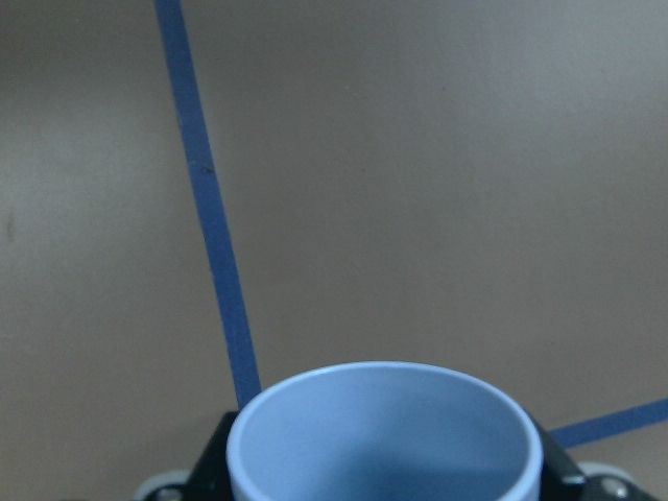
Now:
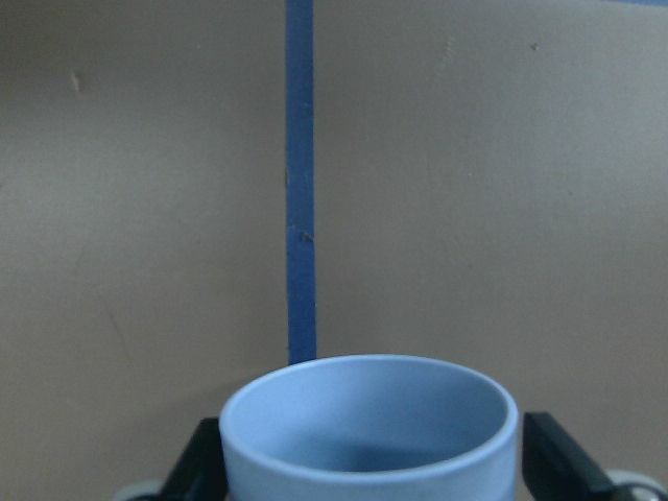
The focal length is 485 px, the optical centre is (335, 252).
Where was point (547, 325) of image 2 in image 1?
[445, 208]
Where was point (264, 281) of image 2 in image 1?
[177, 214]
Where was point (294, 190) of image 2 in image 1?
[188, 129]
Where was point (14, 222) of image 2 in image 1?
out of view
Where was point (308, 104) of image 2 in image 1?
[185, 52]
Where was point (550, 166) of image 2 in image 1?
[420, 66]
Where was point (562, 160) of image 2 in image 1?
[430, 58]
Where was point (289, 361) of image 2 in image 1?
[214, 281]
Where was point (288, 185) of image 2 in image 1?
[182, 126]
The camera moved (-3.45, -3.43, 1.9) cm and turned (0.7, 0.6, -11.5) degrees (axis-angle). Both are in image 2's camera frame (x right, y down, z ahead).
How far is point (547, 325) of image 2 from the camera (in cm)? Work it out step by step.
Same point in image 1: (445, 208)
Lens distortion: small
Corrected for the turn = (445, 208) rotated by (-0.7, -0.6, 11.5) degrees = (446, 236)
Shift in x = 446 - 547 = -101 px
Pixels from centre = 446 - 335 = 111 px
Depth = (focal length * move right - pixels from centre * move ahead) / shift = (485 * (-3.45) - 111 * 1.9) / (-101) = (-1673.25 - 210.9) / (-101) = -1884.15 / (-101) = 18.7 cm
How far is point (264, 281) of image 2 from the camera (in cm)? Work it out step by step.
Same point in image 1: (177, 214)
Lens distortion: small
Corrected for the turn = (177, 214) rotated by (-0.7, -0.6, 11.5) degrees = (182, 189)
Shift in y = 189 - 281 = -92 px
Pixels from centre = 189 - 252 = -63 px
Depth = (focal length * move down - pixels from centre * move ahead) / shift = (485 * (-3.43) - (-63) * 1.9) / (-92) = (-1663.55 - (-119.7)) / (-92) = -1543.85 / (-92) = 16.8 cm
